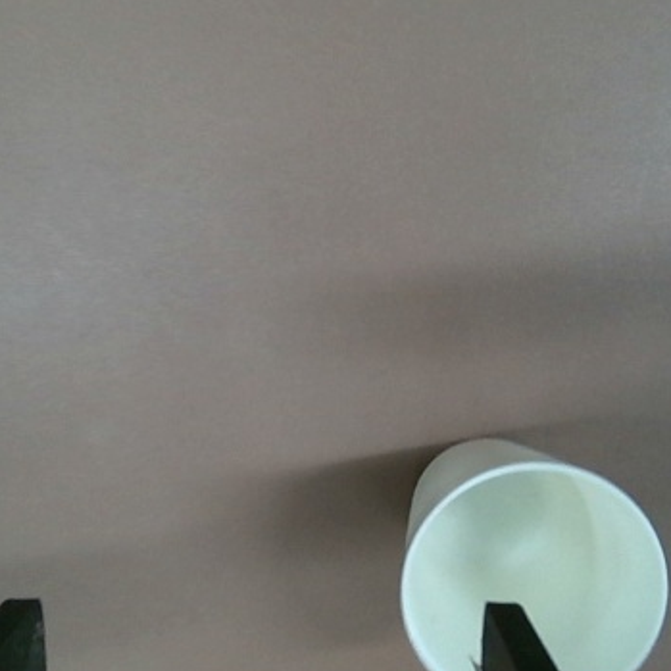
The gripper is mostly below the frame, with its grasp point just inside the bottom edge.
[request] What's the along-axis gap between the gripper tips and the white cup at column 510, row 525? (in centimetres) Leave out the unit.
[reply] 13.3
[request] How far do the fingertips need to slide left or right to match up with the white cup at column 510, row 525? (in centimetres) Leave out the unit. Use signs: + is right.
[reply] 9.0
